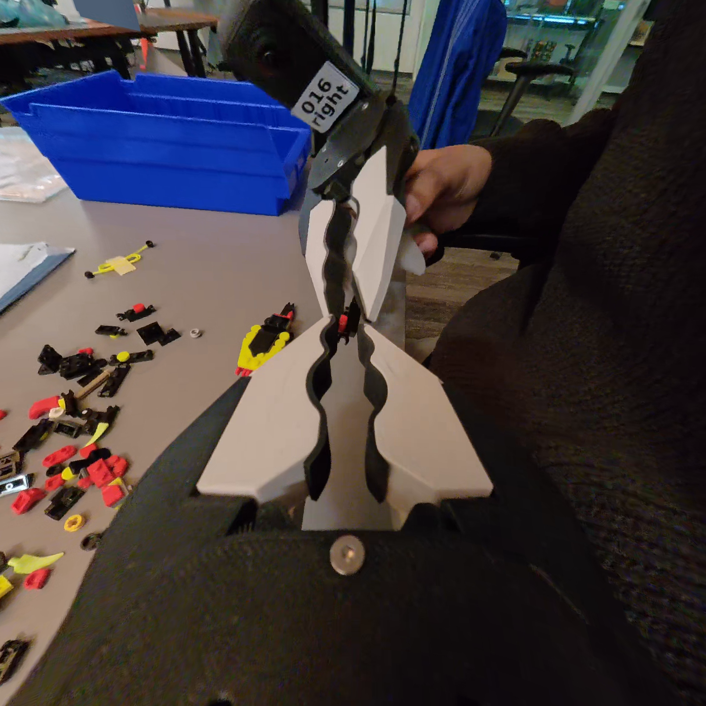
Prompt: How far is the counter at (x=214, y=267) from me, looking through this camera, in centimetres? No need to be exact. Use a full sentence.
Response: The counter at (x=214, y=267) lies at roughly 31 centimetres from the camera.

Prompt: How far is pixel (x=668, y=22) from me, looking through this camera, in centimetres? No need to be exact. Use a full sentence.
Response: Pixel (x=668, y=22) lies at roughly 16 centimetres from the camera.

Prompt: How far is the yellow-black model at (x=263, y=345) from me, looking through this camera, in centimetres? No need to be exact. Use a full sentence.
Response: The yellow-black model at (x=263, y=345) lies at roughly 22 centimetres from the camera.

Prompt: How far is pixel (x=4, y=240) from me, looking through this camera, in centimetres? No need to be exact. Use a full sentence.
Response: Pixel (x=4, y=240) lies at roughly 32 centimetres from the camera.

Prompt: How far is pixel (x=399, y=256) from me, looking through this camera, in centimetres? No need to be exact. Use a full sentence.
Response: Pixel (x=399, y=256) lies at roughly 17 centimetres from the camera.

